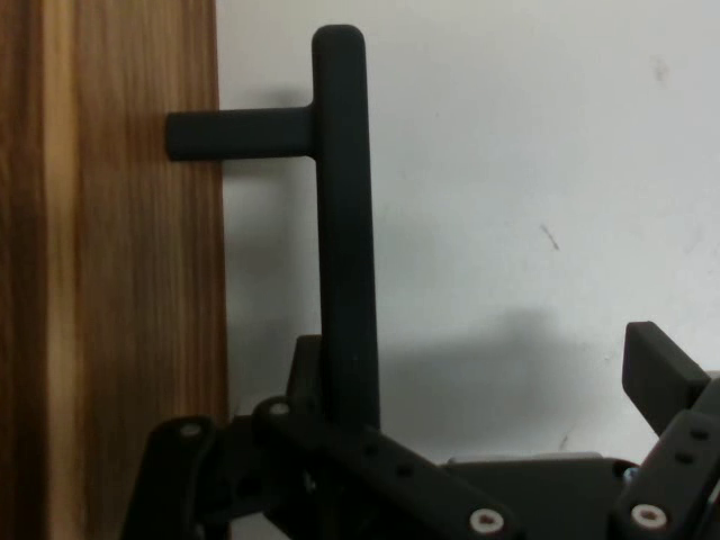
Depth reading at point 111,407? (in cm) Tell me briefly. Roughly 15.0 cm.
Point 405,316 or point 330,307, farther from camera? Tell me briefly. Point 405,316 is deeper.
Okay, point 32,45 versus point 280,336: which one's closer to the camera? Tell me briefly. The closer one is point 32,45.
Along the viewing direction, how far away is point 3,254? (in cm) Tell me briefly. The camera is 12.3 cm from point 3,254.
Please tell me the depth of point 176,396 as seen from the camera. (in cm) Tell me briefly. It's roughly 19.0 cm from the lens.
